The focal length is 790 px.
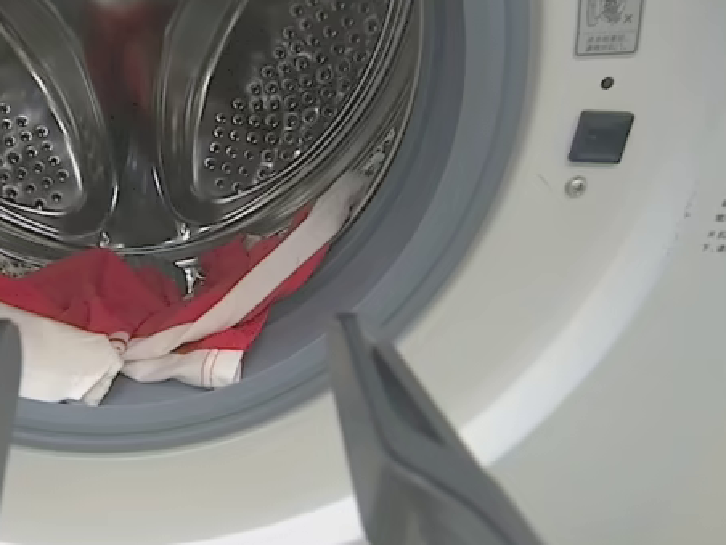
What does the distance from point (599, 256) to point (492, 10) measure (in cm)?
11.8

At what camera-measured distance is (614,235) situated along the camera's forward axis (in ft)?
1.13

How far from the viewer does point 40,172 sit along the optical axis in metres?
0.56

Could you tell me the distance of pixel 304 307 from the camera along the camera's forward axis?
0.36 meters

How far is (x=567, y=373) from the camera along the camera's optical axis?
0.36 m

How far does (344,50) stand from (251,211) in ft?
0.47

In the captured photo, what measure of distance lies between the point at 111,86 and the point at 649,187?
369 millimetres

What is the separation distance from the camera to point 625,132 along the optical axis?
1.056ft

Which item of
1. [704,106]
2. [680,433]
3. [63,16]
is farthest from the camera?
[63,16]

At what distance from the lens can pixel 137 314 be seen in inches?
15.23

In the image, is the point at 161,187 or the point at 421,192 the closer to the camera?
the point at 421,192

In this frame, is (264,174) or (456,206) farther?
(264,174)

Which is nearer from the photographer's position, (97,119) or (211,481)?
(211,481)

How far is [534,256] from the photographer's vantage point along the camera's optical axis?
343 millimetres

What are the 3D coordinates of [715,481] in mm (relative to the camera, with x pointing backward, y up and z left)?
(-884, -201, -333)

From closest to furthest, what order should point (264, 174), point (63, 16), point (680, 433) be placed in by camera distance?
1. point (680, 433)
2. point (63, 16)
3. point (264, 174)

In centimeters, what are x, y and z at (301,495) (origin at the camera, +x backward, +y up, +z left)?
(-38.3, -10.5, 3.0)

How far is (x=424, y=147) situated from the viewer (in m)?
0.32

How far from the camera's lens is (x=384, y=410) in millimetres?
89

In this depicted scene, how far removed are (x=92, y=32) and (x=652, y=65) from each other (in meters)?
0.36

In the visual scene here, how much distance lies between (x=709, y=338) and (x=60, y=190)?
432 mm

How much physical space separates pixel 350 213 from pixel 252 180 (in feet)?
0.91

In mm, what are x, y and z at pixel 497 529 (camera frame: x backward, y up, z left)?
(-75, -22, -11)
